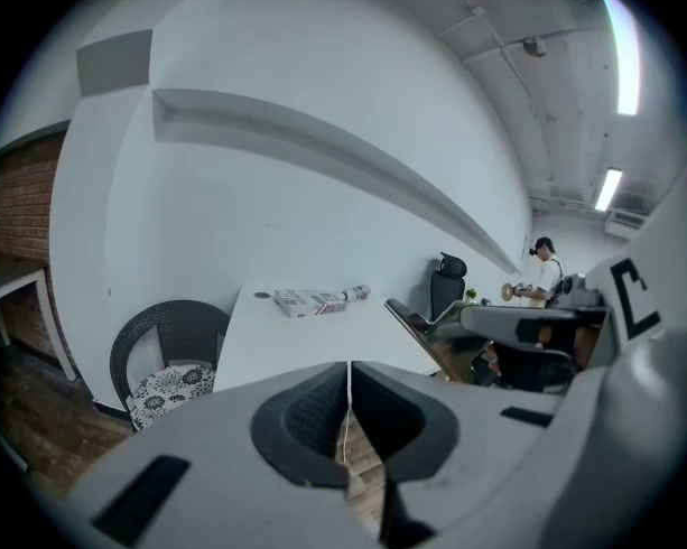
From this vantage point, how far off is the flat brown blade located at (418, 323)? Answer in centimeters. 19.1 centimeters
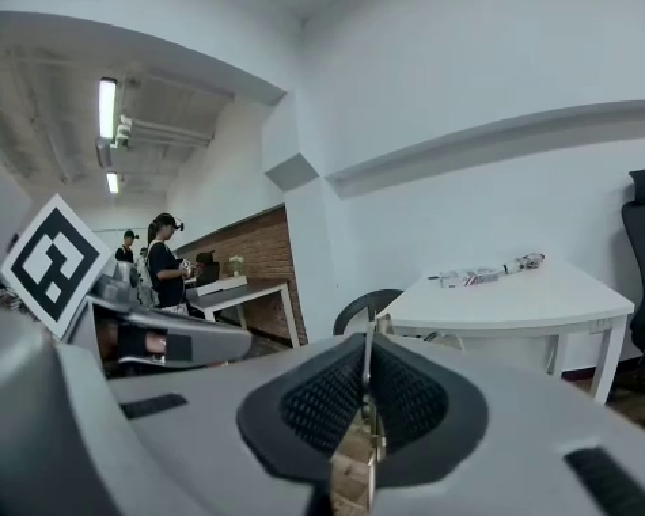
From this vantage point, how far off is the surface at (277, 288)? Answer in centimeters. 190.0 centimeters
